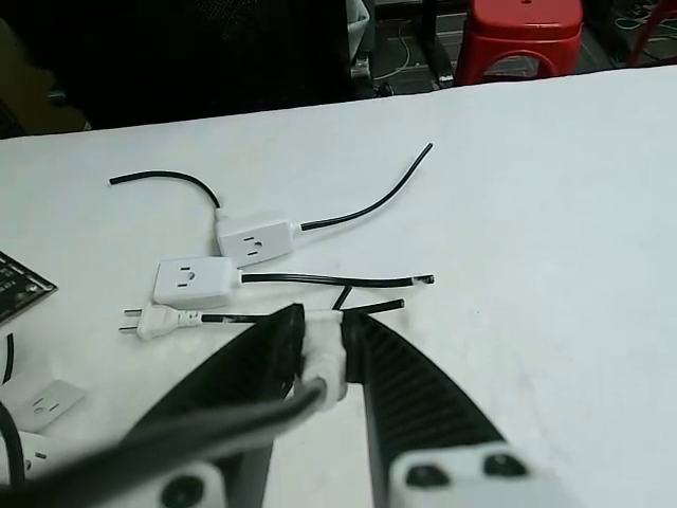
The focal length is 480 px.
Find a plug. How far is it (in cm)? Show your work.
Pixel: (259, 237)
Edge pixels: (217, 238), (293, 241)
Size in the image = sqrt((293 - 217)**2 + (241 - 238)**2) = 76 px
Real size ~ 5.1 cm
Depth = focal length * real size / size in the image = 480 * 5.1 / 76 = 32.2 cm
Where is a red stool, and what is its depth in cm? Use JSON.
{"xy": [536, 29], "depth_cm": 115.4}
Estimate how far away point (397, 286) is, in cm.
31.4
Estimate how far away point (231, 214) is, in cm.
37.7
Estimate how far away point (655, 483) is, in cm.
22.8
